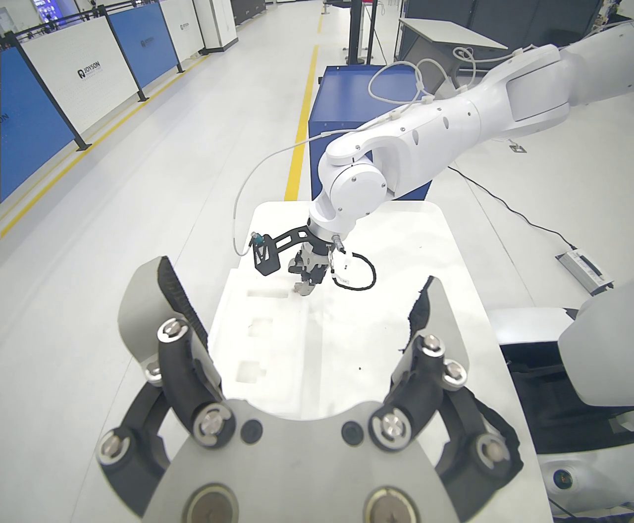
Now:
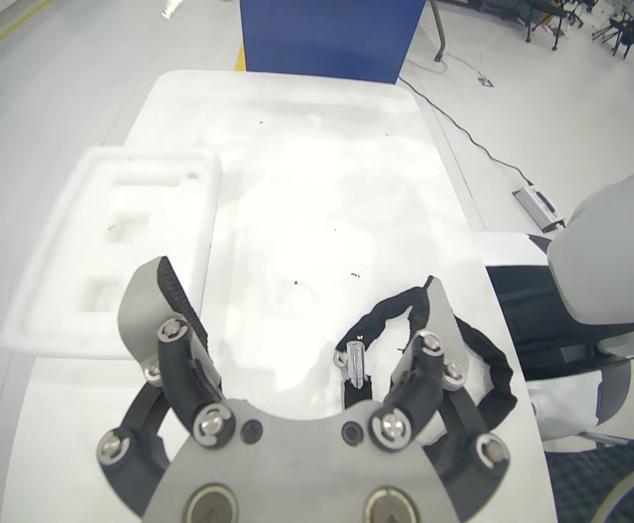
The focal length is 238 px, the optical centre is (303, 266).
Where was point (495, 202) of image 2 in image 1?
[538, 268]
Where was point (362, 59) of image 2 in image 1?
hidden
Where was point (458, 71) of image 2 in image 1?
[490, 142]
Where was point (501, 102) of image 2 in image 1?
[536, 168]
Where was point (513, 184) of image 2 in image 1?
[556, 248]
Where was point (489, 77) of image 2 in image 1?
[521, 143]
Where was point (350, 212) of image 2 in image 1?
[397, 313]
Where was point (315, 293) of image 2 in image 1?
[376, 374]
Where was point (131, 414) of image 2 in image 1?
on the gripper
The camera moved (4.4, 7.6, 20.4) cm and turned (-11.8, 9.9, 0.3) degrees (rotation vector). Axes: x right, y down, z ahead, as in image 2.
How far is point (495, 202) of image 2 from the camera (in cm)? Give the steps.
Same point in image 1: (538, 268)
Lens distortion: too large to triangulate
Estimated depth ≈ 127.3 cm
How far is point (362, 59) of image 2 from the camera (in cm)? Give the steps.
Same point in image 1: hidden, so can't triangulate
Estimated depth ≈ 56.3 cm
